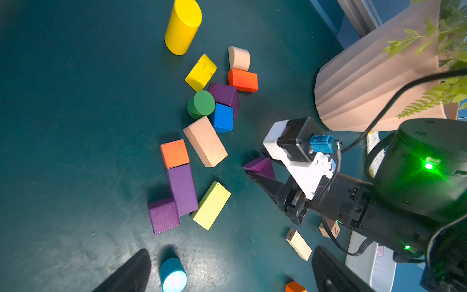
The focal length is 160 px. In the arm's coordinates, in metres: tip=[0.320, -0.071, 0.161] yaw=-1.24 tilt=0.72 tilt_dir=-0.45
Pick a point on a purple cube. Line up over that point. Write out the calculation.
Purple cube: pixel (163, 208)
Going straight down, the gripper lands at: (177, 204)
Offset right in the picture ≈ -0.017 m
Offset up in the picture ≈ -0.001 m
Picture right, in the arm's axes = (cos(yaw), sin(yaw)) = (cos(-1.24), sin(-1.24)) = (0.325, -0.946)
Picture up, in the arm's axes = (-sin(yaw), cos(yaw)) = (0.946, 0.325)
Move = offset right × picture right + offset up × picture up = -0.017 × (0.325, -0.946) + (-0.001) × (0.946, 0.325) = (-0.006, 0.016) m
New position = tip + move = (0.320, -0.071) + (-0.006, 0.016) = (0.314, -0.055) m
Length of the move = √((-0.006)² + 0.016²) = 0.017 m
Lined up to begin with (within 0.02 m)? 0.017 < 0.02, so yes
